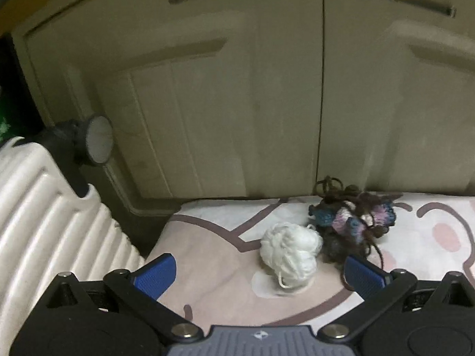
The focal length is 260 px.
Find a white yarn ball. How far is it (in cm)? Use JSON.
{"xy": [290, 255], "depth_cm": 23.4}
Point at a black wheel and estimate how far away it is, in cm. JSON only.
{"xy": [89, 142], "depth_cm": 19.1}
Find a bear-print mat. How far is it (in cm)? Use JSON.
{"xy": [209, 289], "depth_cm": 25.5}
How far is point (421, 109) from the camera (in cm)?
23.4
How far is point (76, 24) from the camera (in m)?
0.169
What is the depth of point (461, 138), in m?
0.252
